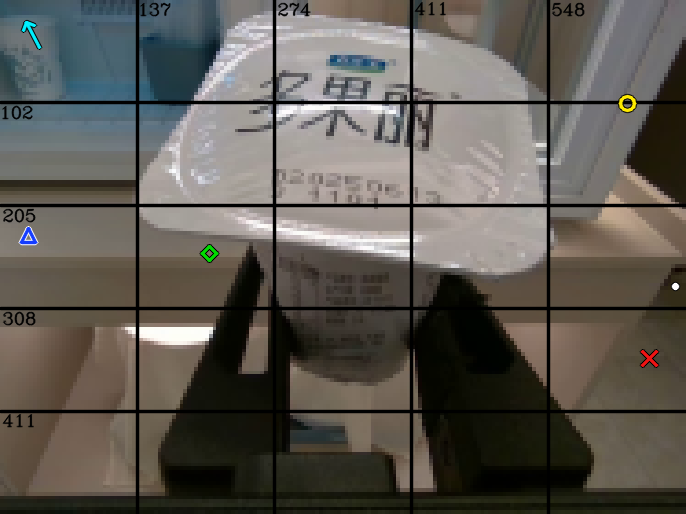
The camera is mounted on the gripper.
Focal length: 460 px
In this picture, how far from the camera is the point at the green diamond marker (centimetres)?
43.7
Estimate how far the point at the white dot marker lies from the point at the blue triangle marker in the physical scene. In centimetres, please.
213.1
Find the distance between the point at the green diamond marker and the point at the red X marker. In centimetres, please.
163.9
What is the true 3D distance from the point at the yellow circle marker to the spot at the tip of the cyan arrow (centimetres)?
64.7
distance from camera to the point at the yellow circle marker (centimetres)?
43.3
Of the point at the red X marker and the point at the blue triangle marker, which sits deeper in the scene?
point at the red X marker
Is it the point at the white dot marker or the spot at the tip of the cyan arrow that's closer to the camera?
spot at the tip of the cyan arrow
